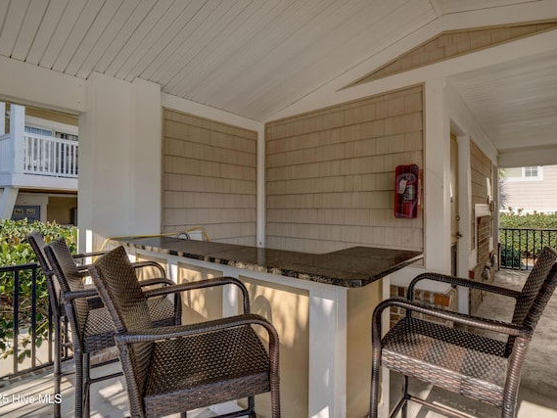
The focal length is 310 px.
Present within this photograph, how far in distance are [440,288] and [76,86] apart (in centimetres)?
404

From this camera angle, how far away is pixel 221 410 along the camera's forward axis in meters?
1.92

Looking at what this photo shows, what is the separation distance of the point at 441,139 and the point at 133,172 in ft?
10.4

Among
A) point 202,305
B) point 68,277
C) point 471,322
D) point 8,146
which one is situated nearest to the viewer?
point 471,322

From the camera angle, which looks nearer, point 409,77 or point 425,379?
point 425,379

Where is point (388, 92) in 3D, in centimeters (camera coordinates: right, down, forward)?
(127, -134, 358)

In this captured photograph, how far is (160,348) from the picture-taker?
133cm

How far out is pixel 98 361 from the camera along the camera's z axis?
108 inches

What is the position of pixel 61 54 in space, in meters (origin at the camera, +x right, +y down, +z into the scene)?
(-1.84, -1.31, 2.71)

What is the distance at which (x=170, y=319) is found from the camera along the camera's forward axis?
172cm

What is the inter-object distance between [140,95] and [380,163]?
273 cm

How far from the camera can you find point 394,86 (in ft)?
11.6

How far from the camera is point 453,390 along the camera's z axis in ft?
3.84

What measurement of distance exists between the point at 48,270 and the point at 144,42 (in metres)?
2.10

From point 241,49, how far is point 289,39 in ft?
1.63

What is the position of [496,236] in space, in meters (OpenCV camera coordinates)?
(4.71, 0.59, 6.65)

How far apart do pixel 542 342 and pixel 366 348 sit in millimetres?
2772

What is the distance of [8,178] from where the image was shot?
667 centimetres

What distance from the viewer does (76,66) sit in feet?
9.39

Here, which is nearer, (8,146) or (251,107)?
(251,107)

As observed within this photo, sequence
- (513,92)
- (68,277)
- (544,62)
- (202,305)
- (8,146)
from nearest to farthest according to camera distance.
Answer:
(68,277), (202,305), (544,62), (513,92), (8,146)

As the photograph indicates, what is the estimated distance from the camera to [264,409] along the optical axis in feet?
5.84

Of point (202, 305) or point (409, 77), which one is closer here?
point (202, 305)
